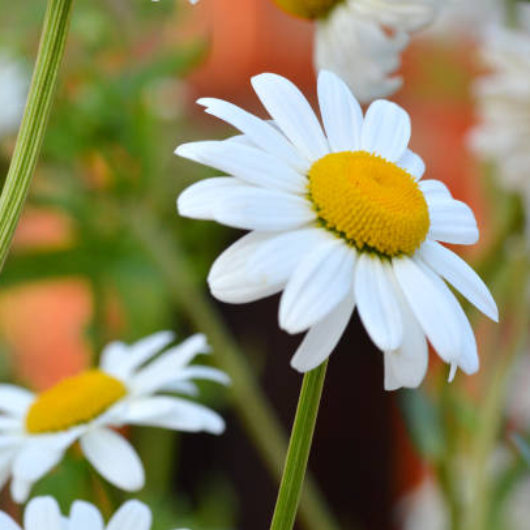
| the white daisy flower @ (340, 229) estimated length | 5 centimeters |
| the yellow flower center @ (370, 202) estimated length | 2 centimeters |
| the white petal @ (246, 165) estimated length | 2 centimeters |
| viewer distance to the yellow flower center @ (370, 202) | 20 centimeters |
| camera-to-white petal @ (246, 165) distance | 20 centimeters |
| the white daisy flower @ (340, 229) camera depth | 20 centimeters |
